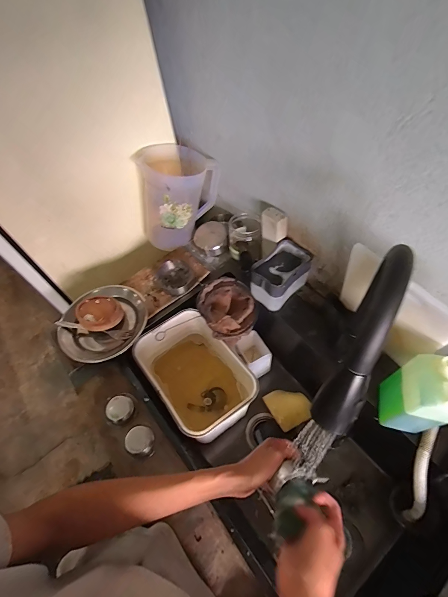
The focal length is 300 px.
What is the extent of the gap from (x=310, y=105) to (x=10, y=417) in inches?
80.25

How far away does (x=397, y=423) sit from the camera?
55.7 cm

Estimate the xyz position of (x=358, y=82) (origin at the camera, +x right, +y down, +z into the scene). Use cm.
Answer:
(18.1, -29.1, 40.9)

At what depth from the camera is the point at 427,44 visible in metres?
0.335

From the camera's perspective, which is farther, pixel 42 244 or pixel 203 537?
pixel 42 244

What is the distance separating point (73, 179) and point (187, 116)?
0.332 metres

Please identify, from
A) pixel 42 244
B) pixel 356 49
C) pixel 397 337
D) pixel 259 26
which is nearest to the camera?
pixel 356 49

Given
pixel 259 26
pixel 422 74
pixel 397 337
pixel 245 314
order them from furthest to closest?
pixel 245 314 > pixel 397 337 > pixel 259 26 > pixel 422 74

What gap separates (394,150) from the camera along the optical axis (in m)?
0.424

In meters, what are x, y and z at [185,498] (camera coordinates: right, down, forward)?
(-0.059, 0.306, 0.462)

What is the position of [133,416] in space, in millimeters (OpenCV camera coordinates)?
(-191, 248, 639)

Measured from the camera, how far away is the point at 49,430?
1.632 meters

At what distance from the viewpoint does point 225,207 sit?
905 mm

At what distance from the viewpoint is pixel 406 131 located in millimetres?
399

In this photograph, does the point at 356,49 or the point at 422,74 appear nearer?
the point at 422,74

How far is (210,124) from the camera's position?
733 millimetres

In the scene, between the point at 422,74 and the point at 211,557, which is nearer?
the point at 422,74

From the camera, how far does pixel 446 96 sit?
34.7cm

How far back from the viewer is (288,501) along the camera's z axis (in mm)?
451

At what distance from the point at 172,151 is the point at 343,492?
959 millimetres

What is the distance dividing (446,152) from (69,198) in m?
0.772

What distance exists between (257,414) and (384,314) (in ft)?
2.032

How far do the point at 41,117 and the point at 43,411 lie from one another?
5.450ft
